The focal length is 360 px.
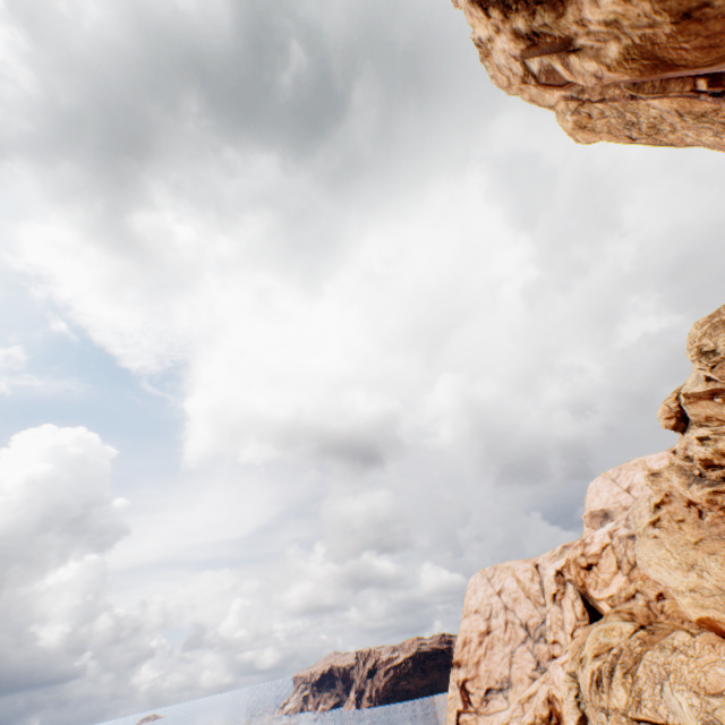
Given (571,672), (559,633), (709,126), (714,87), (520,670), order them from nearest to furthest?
1. (714,87)
2. (709,126)
3. (571,672)
4. (559,633)
5. (520,670)

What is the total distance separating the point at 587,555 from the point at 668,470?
30501 mm

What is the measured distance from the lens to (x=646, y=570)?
42844 mm

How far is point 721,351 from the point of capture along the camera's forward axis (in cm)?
2341

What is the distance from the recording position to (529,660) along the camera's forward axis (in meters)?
73.8

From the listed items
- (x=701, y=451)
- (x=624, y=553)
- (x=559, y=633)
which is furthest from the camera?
(x=559, y=633)

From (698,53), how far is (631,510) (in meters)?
75.9

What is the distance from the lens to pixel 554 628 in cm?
6450

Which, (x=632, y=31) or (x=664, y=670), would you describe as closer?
(x=632, y=31)

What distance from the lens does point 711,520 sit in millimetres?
35156

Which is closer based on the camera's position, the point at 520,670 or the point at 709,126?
the point at 709,126

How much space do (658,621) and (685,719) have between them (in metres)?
12.8

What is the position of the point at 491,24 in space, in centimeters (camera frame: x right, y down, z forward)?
(204, -537, 575)

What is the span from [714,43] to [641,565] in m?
56.7

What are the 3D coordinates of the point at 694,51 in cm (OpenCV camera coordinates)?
(373, -349, 407)

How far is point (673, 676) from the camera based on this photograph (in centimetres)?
3566

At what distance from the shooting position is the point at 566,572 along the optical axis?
68.4 metres

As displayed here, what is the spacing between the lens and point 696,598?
120ft

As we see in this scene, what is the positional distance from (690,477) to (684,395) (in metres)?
11.1

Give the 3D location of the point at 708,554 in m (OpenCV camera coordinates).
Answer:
(34.22, 18.99, 35.84)

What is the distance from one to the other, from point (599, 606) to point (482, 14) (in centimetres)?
7548

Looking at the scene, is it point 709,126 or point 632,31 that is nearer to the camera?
point 632,31

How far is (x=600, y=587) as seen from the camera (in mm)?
57312
